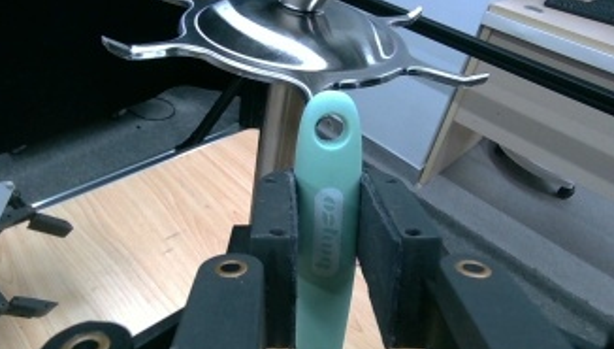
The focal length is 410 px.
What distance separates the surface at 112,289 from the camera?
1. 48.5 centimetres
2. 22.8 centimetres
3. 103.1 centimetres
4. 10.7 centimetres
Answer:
1. 48.5 centimetres
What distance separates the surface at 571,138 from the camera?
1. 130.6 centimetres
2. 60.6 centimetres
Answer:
1. 130.6 centimetres
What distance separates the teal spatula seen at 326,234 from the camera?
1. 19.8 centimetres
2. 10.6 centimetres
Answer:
2. 10.6 centimetres
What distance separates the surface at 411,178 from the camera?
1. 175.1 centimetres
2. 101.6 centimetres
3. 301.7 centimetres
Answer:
1. 175.1 centimetres
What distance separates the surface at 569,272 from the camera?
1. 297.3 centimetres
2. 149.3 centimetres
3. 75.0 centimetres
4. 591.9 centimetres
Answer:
2. 149.3 centimetres
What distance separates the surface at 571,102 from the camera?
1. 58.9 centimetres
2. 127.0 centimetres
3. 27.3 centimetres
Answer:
2. 127.0 centimetres
